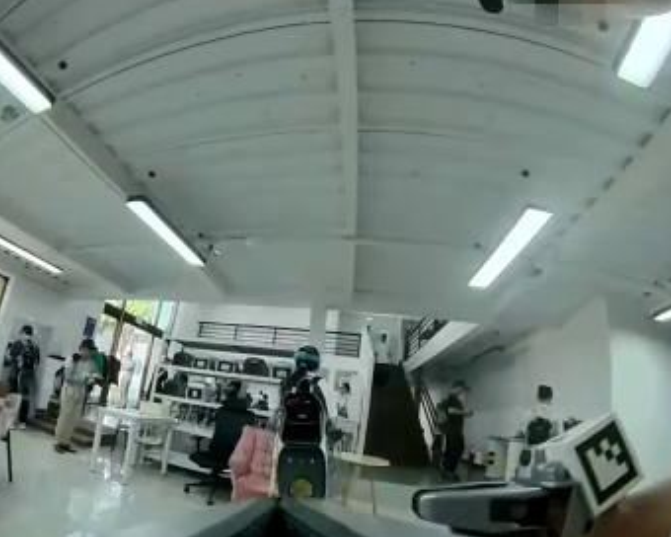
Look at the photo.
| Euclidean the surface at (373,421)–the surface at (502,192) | 4.45 m |
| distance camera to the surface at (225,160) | 2.31 m |
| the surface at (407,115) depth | 1.94 m |
